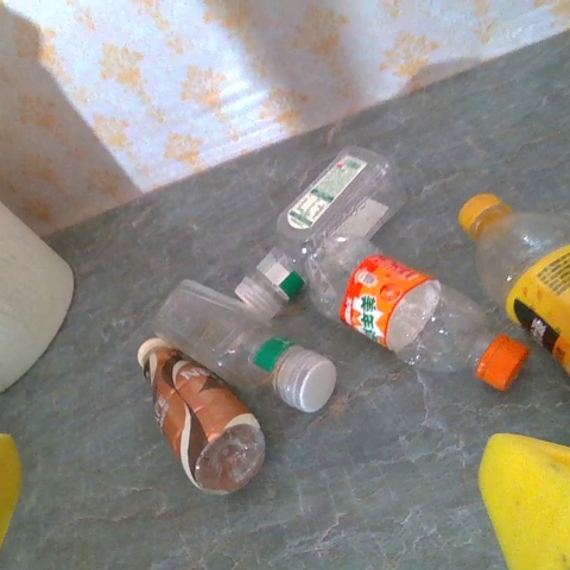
**Question:** Which horizontal direction in the image must a gripper holding the white-capped bottle at x=200, y=321 go to deliver it to the orange juice bottle at x=556, y=279, left or right?
A) right B) left
**Answer:** A

**Question:** Which would a tape measure from the camera show a smaller reading for, the orange juice bottle at x=556, y=279 or the white-capped bottle at x=200, y=321?
A) the white-capped bottle B) the orange juice bottle
**Answer:** B

**Question:** If a divider is placed between the orange juice bottle at x=556, y=279 and the white-capped bottle at x=200, y=321, on which side of it in the image does the orange juice bottle at x=556, y=279 end up, right or left?
A) right B) left
**Answer:** A

